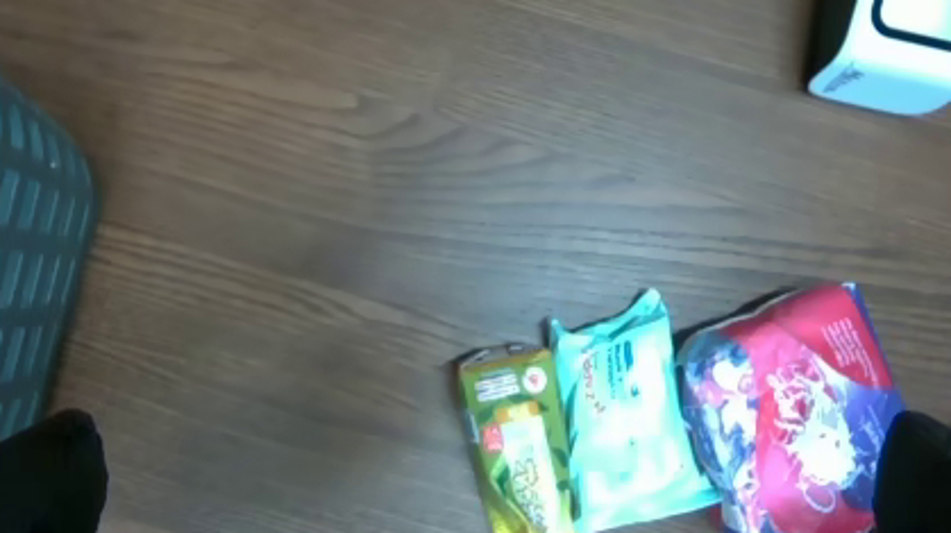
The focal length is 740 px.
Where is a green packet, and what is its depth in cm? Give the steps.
Pixel: (507, 373)
Edges: (479, 480), (566, 464)
Size in the image = √((566 − 479)² + (480 − 464)²) = 88 px
Actual size ≈ 5.0 cm
Depth = focal length × actual size ÷ size in the image = 740 × 5.0 ÷ 88 = 42.0 cm
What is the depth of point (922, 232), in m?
0.496
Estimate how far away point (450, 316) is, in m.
0.463
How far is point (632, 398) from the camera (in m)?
0.436
